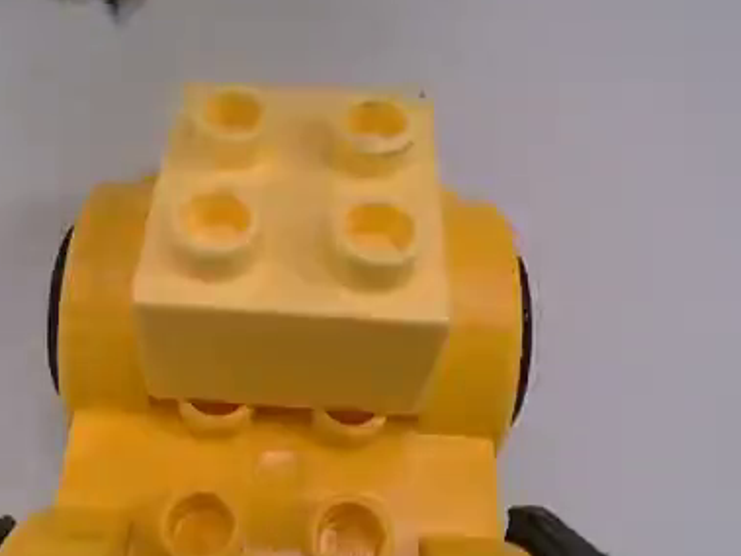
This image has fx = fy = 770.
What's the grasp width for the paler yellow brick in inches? 1.2
